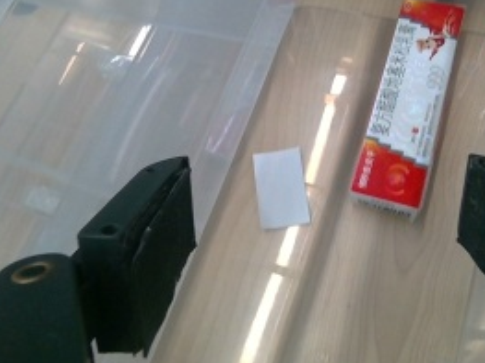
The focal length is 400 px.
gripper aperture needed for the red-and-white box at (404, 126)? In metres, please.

0.039 m.

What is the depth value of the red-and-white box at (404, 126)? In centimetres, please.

23.7 cm.

